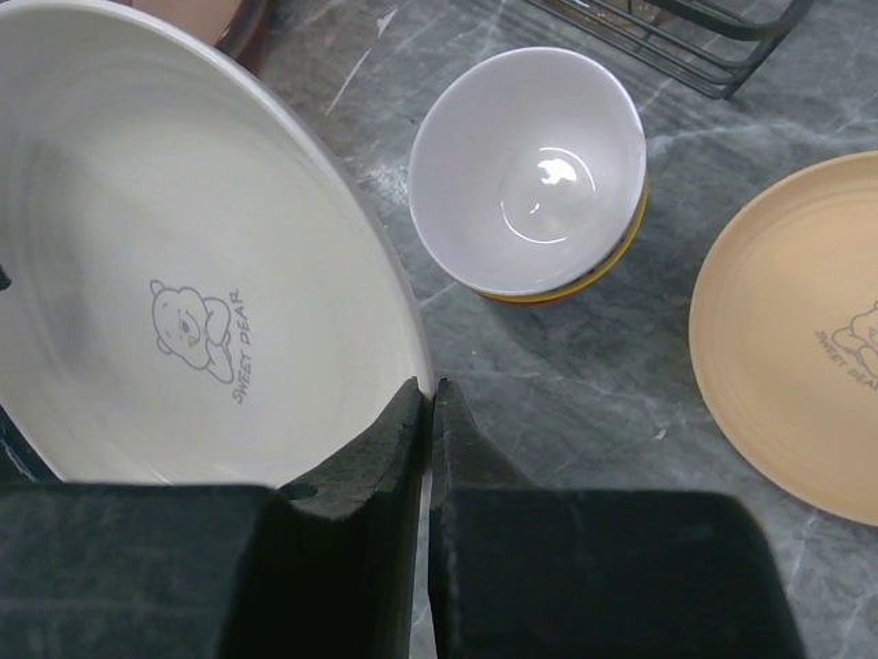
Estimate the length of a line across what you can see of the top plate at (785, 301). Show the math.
True size ≈ 17.0 cm
Opposite edges: (784, 180), (784, 486)
Size in the image = 486 - 180 = 306 px
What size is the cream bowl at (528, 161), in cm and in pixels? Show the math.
True size ≈ 11.5 cm
Opposite edges: (527, 48), (527, 295)
Size in the image = 295 - 48 = 247 px
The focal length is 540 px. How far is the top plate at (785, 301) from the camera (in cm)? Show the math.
Distance = focal length * true size / size in the image = 540 * 17.0 / 306 = 30.0 cm
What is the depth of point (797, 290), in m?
0.312
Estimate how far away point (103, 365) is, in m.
0.211
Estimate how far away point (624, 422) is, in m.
0.337
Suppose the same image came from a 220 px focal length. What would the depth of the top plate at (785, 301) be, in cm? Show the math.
Distance = focal length * true size / size in the image = 220 * 17.0 / 306 = 12.2 cm
